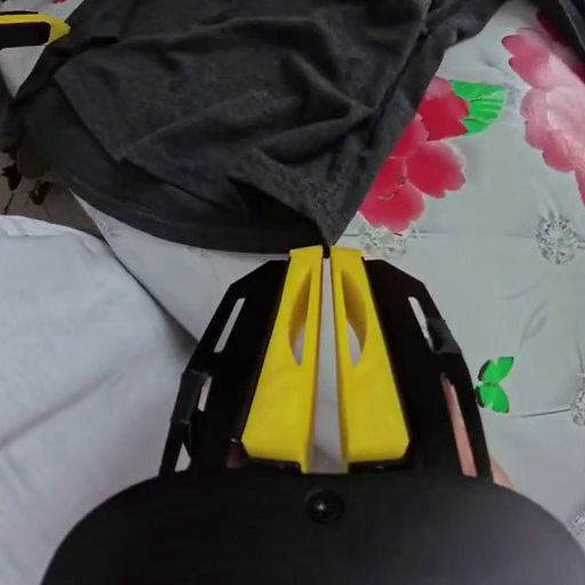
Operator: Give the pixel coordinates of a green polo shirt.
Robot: I can't find the green polo shirt in this picture.
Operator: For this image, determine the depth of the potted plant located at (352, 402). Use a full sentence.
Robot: This photo doesn't show any potted plant.
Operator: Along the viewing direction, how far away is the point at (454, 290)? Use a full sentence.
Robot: The distance from the camera to the point at (454, 290) is 177 millimetres.
